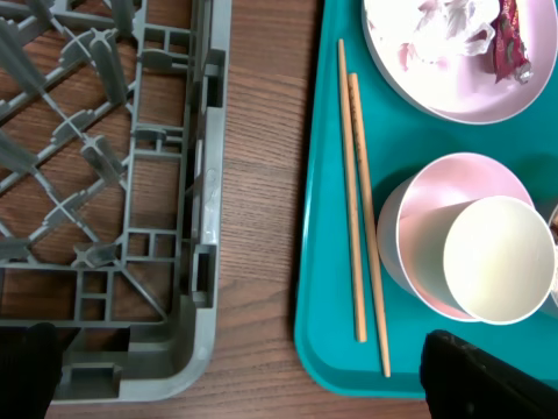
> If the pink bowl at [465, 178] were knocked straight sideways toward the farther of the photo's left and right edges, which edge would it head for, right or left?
Left.
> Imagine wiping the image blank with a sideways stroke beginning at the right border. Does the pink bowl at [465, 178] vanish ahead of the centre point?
Yes.
